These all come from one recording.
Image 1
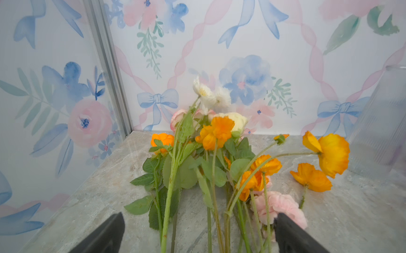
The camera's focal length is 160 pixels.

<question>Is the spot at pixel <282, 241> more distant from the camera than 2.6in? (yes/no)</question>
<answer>Yes</answer>
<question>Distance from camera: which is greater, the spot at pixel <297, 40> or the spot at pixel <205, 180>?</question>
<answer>The spot at pixel <297, 40></answer>
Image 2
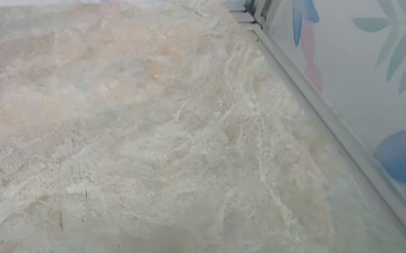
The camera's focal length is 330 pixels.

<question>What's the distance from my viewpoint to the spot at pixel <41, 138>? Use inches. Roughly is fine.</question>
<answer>Roughly 10in</answer>
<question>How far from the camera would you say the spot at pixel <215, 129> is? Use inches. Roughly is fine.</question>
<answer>Roughly 13in</answer>
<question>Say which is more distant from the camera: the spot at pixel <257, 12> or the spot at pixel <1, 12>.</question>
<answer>The spot at pixel <257, 12></answer>
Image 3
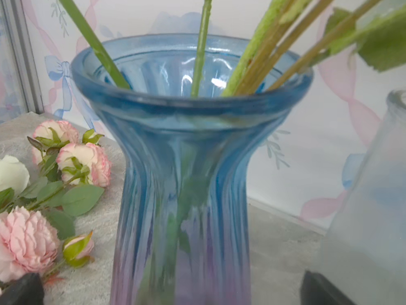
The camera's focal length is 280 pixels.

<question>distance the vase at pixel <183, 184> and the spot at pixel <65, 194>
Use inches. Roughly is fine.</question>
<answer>Roughly 11in</answer>
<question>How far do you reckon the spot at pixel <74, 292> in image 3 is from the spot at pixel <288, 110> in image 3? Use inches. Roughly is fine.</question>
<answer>Roughly 10in</answer>
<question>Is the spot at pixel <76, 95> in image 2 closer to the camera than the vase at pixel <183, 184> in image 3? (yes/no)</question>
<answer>No</answer>
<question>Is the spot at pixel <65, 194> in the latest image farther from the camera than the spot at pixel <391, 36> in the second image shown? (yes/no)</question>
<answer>No</answer>
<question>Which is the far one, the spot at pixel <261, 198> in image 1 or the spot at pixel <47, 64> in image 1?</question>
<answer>The spot at pixel <47, 64> in image 1</answer>
